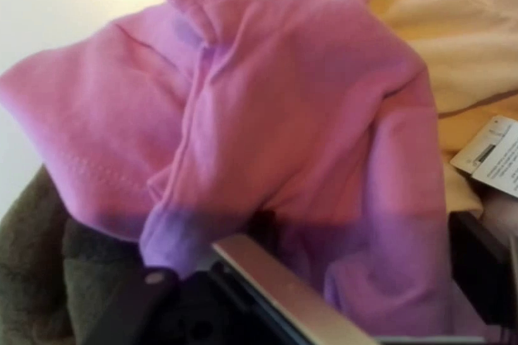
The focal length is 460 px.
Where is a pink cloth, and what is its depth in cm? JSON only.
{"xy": [239, 105], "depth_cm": 11.5}
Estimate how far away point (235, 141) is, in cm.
11.6
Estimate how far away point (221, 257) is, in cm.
11.5
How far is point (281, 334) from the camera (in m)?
0.09
